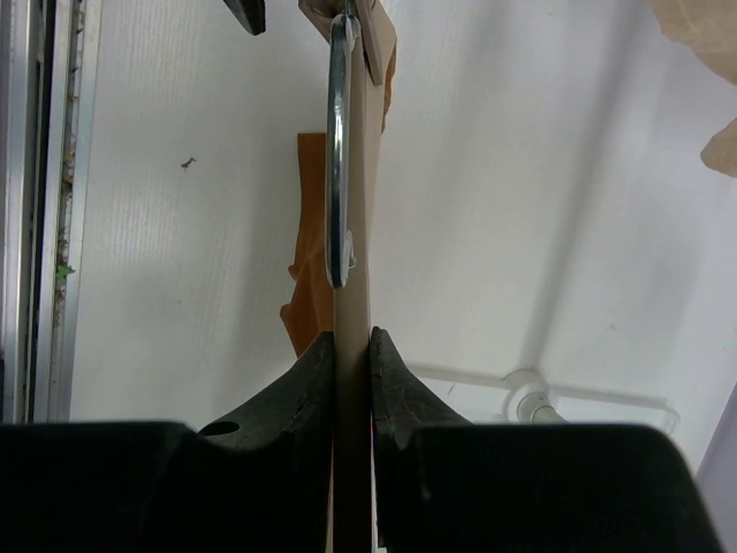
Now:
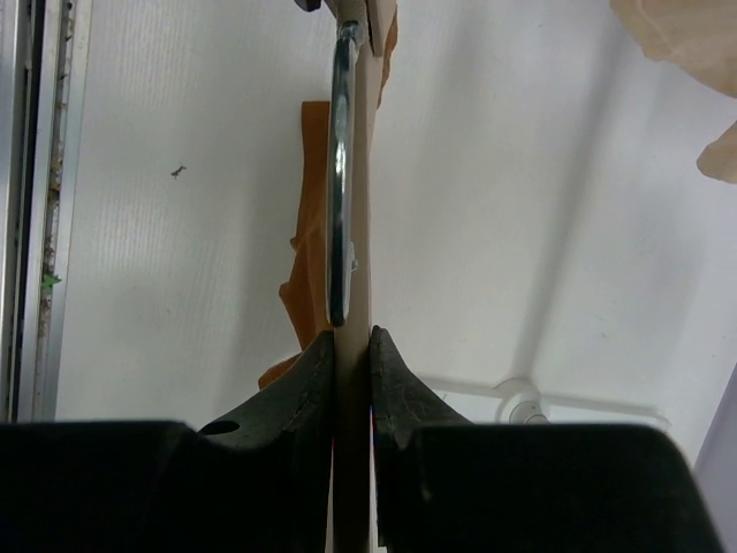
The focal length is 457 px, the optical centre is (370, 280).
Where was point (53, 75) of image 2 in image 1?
[65, 68]
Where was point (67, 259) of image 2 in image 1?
[80, 251]
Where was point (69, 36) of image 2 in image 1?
[80, 29]
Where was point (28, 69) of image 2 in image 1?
[40, 63]
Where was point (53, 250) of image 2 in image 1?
[67, 241]
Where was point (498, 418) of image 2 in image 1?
[505, 409]
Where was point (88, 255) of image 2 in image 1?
[100, 246]
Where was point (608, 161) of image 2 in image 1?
[618, 152]
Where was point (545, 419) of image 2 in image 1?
[553, 411]
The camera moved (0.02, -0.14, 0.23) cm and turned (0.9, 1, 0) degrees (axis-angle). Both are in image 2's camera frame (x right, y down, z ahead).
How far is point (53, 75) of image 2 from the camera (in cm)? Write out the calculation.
Same point in image 1: (65, 68)
Lens distortion: small
Without the rotation = (65, 68) rotated by (-0.9, -1, 0) degrees = (56, 74)
Disparity in x = 56 − 53 = 3 px, too small to triangulate
Depth by eye ≈ 32.8 cm
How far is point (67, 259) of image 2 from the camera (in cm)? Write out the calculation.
Same point in image 1: (80, 251)
Lens distortion: small
Without the rotation = (80, 251) rotated by (-0.9, -1, 0) degrees = (69, 258)
Disparity in x = 69 − 67 = 2 px, too small to triangulate
Depth by eye ≈ 35.7 cm
